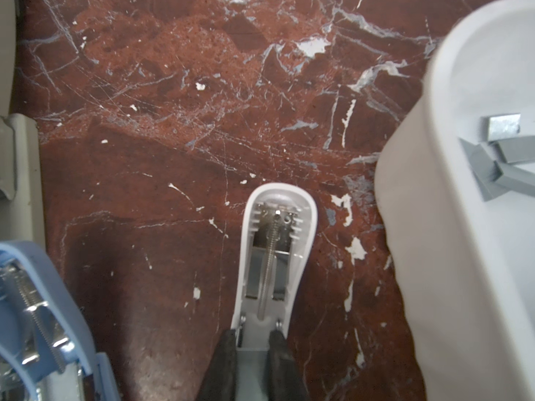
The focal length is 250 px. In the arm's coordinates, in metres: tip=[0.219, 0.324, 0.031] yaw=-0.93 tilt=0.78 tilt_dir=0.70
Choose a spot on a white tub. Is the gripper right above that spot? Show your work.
White tub: pixel (420, 225)
Going straight down, the gripper lands at: (246, 341)
Error right in the picture ≈ 0.063 m
Error up in the picture ≈ 0.038 m
Picture right, in the arm's axes = (cos(yaw), sin(yaw)) = (cos(-0.93), sin(-0.93)) = (0.598, -0.802)
Picture up, in the arm's axes = (-sin(yaw), cos(yaw)) = (0.802, 0.598)
Move = error right × picture right + error up × picture up = 0.063 × (0.598, -0.802) + 0.038 × (0.802, 0.598) = (0.068, -0.028) m
Target = tip + move = (0.219, 0.324) + (0.068, -0.028) = (0.287, 0.296) m
Length of the move = √(0.068² + (-0.028)²) = 0.074 m
Lined up (within 0.02 m)? 0.074 ≥ 0.02, so no
